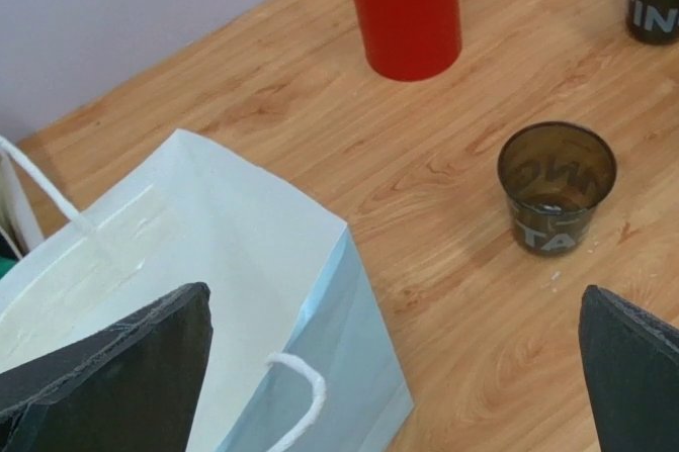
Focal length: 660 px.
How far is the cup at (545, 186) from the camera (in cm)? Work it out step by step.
Physical size ~ 10.3 cm
Opposite edges: (515, 237), (582, 126)
Size in the image = sqrt((582 - 515)**2 + (237 - 126)**2) = 130 px
Depth = focal length * physical size / size in the image = 660 * 10.3 / 130 = 52.3 cm
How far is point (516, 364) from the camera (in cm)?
51.8
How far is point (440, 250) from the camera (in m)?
0.581
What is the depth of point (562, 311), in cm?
53.6
